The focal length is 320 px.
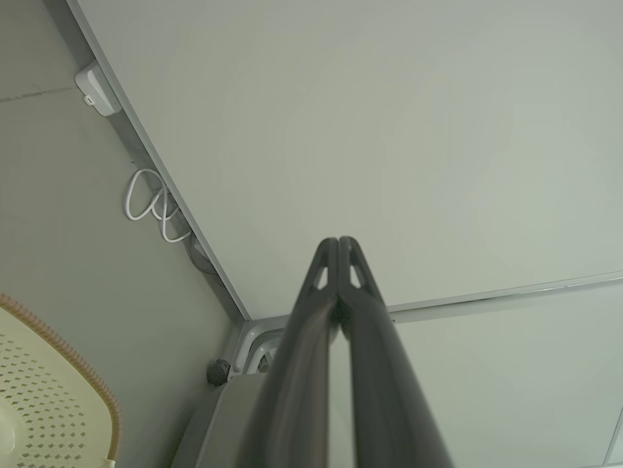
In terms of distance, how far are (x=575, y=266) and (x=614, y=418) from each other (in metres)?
0.879

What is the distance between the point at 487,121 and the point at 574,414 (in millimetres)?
1226

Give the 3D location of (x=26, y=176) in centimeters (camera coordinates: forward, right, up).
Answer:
(54.4, -46.1, 9.3)

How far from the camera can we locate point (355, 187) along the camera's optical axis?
719 mm

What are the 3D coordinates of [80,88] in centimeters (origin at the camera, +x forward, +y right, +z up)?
(66.4, -46.5, 29.4)

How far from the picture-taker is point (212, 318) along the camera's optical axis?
95.5 cm

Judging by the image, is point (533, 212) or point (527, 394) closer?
point (533, 212)

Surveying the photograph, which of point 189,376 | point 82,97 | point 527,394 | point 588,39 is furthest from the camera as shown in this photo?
point 527,394

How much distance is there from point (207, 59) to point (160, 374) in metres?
0.669

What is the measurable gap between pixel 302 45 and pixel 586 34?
20.41 inches

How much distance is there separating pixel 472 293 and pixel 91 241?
90.5cm

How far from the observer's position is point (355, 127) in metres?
0.644

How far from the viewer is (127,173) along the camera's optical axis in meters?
0.754

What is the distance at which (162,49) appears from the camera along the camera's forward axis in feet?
2.021

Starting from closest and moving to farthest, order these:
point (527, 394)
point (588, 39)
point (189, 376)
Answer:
point (588, 39)
point (189, 376)
point (527, 394)

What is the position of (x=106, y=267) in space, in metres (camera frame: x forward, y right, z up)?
(0.659, -0.398, -0.065)

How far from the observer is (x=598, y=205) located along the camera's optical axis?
0.654 m

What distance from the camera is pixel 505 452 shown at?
4.237ft

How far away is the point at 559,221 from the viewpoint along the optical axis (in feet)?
2.273

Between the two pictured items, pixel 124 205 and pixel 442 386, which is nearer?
pixel 124 205

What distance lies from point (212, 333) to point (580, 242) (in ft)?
3.310

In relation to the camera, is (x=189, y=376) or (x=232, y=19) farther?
(x=189, y=376)

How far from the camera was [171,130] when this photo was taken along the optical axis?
0.705 m
